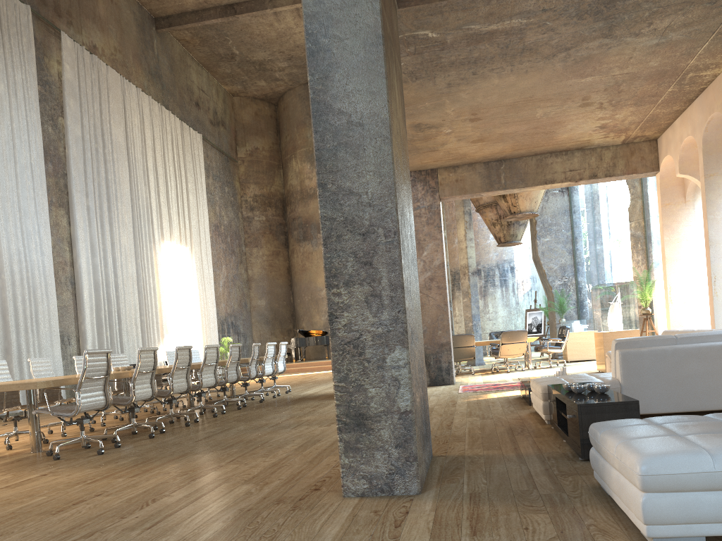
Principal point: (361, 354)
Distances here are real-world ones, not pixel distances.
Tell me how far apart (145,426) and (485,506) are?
4.92m

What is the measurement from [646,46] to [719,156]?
8.28 feet

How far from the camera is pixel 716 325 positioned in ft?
27.9

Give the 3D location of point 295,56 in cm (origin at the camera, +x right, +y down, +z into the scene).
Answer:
(-239, -1092, 2267)

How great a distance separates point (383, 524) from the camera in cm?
294

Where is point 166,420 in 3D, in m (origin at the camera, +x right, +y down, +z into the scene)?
(-2.76, 0.94, 8.77)

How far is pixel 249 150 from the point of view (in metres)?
26.0

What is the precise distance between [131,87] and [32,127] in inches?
197

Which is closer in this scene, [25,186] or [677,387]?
[677,387]

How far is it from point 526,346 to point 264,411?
649cm

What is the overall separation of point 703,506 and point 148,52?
815 inches

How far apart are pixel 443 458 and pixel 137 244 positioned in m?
14.7

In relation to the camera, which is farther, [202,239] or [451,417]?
[202,239]

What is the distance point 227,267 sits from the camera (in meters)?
23.7

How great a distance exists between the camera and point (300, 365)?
23134 millimetres

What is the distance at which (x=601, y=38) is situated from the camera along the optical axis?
649 centimetres

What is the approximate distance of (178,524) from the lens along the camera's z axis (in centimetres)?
324

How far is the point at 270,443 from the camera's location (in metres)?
5.82

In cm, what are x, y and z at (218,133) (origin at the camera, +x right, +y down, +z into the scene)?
(-550, -852, 2389)

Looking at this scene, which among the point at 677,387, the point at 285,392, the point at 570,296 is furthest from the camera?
the point at 570,296

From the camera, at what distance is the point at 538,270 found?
1787cm

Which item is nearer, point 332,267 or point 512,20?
point 332,267

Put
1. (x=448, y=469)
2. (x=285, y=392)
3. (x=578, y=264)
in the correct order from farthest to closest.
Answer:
(x=578, y=264) > (x=285, y=392) > (x=448, y=469)
